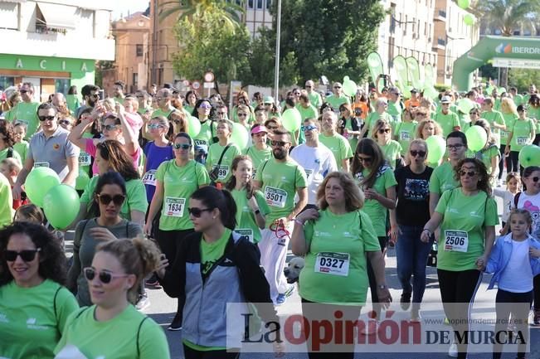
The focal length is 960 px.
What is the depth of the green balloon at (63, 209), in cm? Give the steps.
Endpoints: (61, 183), (61, 230)
Physical size: about 33.7 cm
Size in pixels = 230 - 183 = 47 px
Depth = focal length * physical size / size in pixels = 960 * 33.7 / 47 = 688.3 cm
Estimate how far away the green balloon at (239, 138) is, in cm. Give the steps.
Endpoints: (241, 124), (241, 151)
Physical size: about 35.1 cm
Size in pixels = 151 - 124 = 27 px
Depth = focal length * physical size / size in pixels = 960 * 35.1 / 27 = 1248.0 cm
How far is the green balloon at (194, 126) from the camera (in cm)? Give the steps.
Endpoints: (192, 116), (193, 138)
Physical size: about 30.1 cm
Size in pixels = sqrt((193 - 192)^2 + (138 - 116)^2) = 22 px
Depth = focal length * physical size / size in pixels = 960 * 30.1 / 22 = 1313.5 cm
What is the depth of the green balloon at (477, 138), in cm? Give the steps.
Endpoints: (475, 125), (475, 151)
Physical size: about 35.5 cm
Size in pixels = 151 - 125 = 26 px
Depth = focal length * physical size / size in pixels = 960 * 35.5 / 26 = 1310.8 cm
